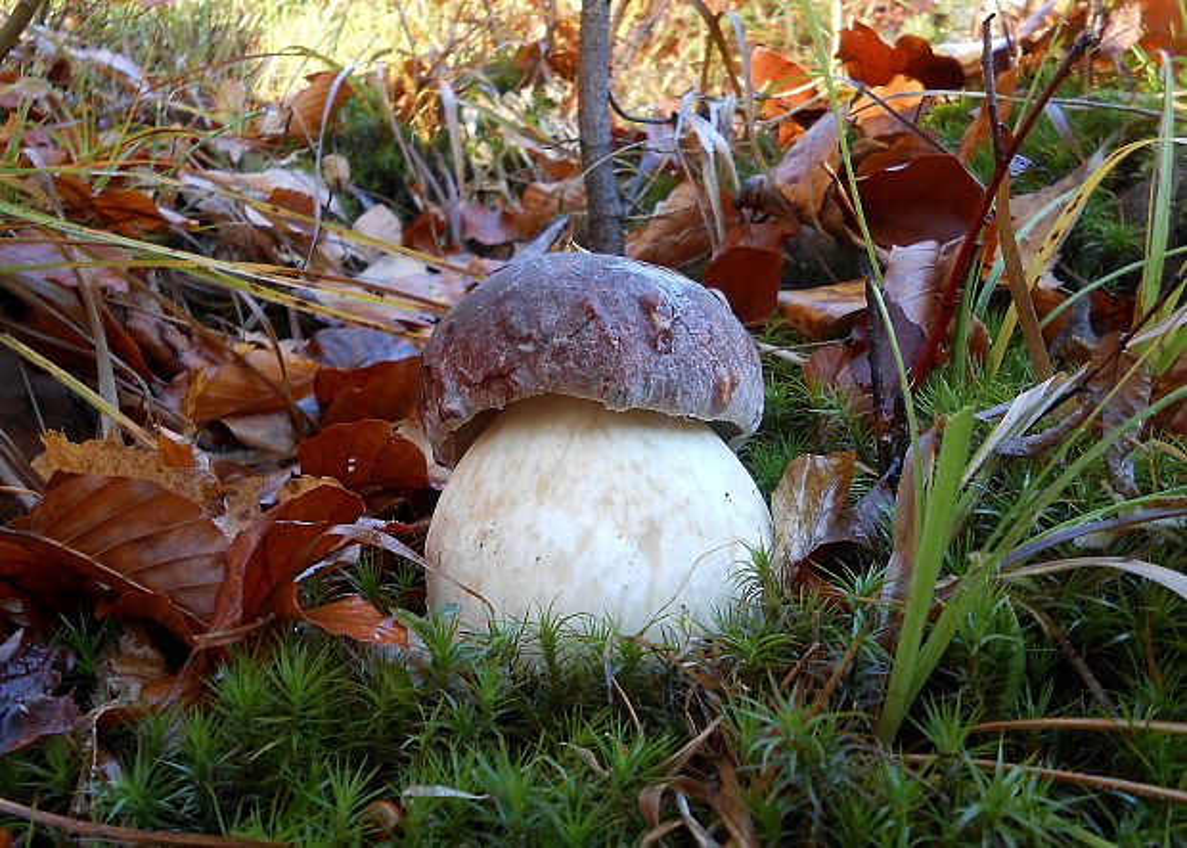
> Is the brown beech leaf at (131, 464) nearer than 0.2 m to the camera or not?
No.
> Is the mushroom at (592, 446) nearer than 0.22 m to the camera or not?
No.
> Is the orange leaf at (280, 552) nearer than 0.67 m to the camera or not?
Yes.
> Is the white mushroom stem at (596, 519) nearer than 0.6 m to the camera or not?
Yes.
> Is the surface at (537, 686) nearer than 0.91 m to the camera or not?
Yes.
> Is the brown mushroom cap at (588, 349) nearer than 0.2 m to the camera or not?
No.
